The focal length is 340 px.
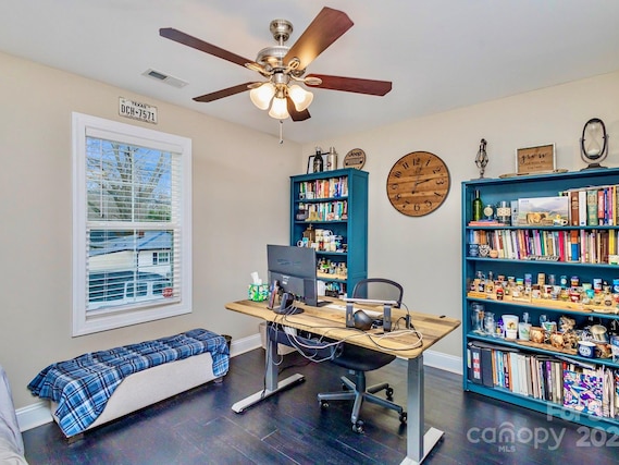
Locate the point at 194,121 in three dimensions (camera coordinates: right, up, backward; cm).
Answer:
(-115, 111, -335)

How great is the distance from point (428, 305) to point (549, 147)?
5.73 feet

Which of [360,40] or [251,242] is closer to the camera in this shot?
[360,40]

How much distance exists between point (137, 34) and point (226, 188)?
5.79 ft

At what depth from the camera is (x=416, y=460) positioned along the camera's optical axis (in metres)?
1.93

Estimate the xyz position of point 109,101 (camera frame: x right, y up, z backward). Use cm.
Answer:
(-165, 107, -277)

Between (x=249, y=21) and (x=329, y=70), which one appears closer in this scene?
(x=249, y=21)

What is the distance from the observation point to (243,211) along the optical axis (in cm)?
383

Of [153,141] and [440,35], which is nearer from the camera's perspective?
[440,35]

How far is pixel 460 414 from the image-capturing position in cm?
249

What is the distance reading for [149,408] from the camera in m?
2.57

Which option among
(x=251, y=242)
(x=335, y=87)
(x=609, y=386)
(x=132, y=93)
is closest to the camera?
(x=335, y=87)

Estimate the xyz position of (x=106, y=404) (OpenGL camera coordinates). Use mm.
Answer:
(-1379, -1165, -2285)

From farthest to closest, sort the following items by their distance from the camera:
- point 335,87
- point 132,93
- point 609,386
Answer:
point 132,93
point 609,386
point 335,87

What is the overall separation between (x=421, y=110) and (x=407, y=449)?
2828mm

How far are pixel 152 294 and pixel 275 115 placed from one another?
2.08 metres

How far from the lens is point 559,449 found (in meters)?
2.09

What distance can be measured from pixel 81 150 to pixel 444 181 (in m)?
3.17

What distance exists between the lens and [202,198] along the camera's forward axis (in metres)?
3.43

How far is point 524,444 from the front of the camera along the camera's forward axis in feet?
6.99

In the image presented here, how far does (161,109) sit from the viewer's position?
3102mm

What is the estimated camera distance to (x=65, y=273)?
8.38 ft

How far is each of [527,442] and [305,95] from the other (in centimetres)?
258
